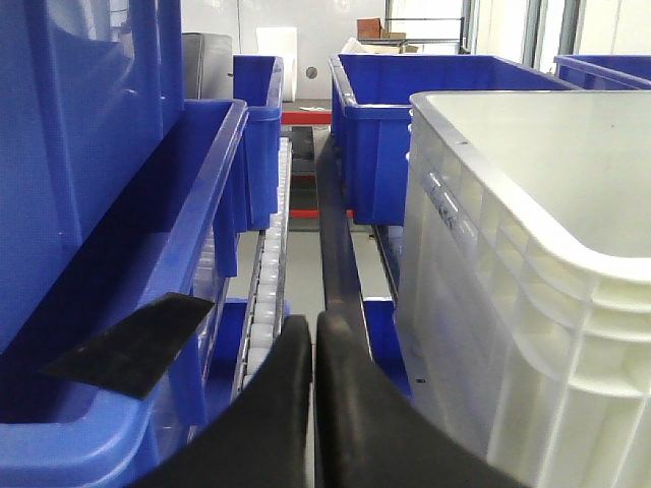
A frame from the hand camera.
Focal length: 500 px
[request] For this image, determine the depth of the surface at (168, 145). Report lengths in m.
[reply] 0.590
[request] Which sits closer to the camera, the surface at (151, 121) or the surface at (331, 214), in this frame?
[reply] surface at (151, 121)
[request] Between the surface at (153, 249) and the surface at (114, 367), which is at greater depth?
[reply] surface at (153, 249)
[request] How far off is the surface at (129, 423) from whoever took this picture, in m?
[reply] 0.176
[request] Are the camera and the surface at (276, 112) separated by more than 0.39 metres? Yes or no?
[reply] Yes.
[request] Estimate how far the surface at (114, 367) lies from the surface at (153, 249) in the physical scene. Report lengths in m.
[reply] 0.392
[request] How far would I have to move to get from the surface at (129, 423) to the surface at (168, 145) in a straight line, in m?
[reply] 0.456
